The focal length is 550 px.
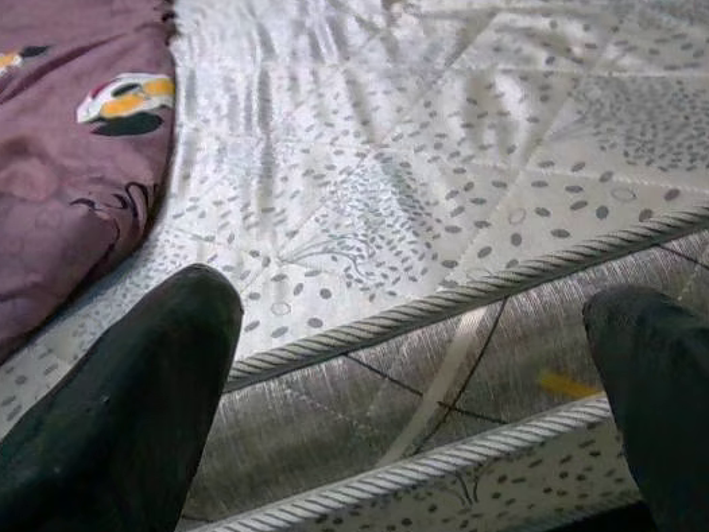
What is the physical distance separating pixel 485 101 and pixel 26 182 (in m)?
0.324

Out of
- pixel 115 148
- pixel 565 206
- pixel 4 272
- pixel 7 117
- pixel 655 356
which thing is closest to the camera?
pixel 655 356

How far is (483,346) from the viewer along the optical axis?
240mm

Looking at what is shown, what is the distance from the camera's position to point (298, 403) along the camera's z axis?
246mm

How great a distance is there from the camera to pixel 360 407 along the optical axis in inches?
9.66

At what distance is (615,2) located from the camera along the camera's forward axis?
1.294 feet

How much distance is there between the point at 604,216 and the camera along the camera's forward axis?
0.255 metres

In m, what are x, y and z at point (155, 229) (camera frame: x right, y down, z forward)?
(-0.128, -0.023, 0.358)

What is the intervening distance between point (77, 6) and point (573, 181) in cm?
79.0

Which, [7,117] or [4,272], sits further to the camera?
[7,117]

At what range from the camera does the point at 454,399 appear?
9.65 inches

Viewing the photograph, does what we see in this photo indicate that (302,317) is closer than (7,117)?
Yes

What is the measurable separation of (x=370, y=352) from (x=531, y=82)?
0.714 ft

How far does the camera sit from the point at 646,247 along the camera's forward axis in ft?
0.782

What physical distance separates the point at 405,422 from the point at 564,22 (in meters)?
0.318

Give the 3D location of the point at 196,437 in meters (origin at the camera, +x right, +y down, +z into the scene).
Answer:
(-0.024, 0.027, 0.086)

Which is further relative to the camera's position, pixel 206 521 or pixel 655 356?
pixel 206 521

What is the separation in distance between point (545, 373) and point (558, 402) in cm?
1.8

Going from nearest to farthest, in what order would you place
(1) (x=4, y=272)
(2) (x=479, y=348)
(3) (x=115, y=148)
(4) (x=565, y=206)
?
(2) (x=479, y=348)
(4) (x=565, y=206)
(1) (x=4, y=272)
(3) (x=115, y=148)

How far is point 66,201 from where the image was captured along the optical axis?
33.3 cm

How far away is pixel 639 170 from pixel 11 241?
33.6 cm

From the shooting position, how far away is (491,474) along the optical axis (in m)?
0.273

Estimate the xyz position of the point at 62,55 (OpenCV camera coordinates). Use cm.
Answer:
(-31.2, -22.5, 59.4)
